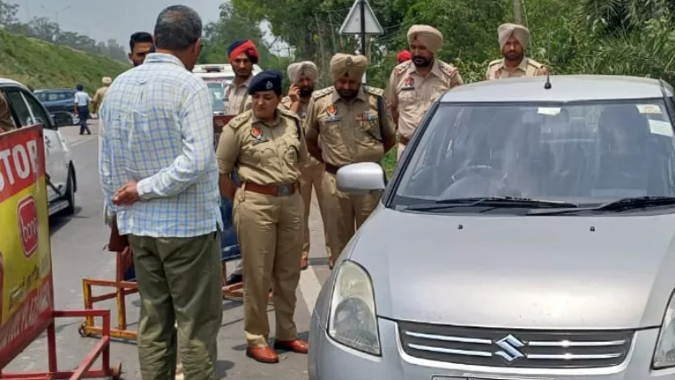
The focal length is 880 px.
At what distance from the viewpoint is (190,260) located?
12.9 ft

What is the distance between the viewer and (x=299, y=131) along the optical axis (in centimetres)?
546

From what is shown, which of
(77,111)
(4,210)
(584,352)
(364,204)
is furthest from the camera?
(77,111)

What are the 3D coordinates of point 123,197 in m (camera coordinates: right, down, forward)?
(-0.92, 0.03, 3.86)

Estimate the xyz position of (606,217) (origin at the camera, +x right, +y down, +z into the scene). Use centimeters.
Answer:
(113, 11, 362)

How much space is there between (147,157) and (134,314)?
289 cm

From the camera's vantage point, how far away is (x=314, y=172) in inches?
315

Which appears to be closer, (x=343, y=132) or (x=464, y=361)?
(x=464, y=361)

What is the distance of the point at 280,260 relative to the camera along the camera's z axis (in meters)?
5.49

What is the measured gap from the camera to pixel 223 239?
660 cm

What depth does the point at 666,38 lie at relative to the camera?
28.5 feet

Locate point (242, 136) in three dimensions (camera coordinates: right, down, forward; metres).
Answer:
(-0.56, -0.32, 5.29)

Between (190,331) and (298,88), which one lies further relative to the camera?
(298,88)

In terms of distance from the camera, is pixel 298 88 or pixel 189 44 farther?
pixel 298 88

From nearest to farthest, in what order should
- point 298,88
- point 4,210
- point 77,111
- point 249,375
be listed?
point 4,210, point 249,375, point 298,88, point 77,111

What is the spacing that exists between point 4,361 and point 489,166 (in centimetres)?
237

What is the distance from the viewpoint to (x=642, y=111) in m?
4.22

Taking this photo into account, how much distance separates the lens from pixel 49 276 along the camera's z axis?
4531mm

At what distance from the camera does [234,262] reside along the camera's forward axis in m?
8.32

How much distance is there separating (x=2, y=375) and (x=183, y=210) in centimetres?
120

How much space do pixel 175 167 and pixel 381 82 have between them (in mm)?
20002

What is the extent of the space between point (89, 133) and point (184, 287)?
1039 inches

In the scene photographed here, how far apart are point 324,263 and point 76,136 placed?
21.9 metres
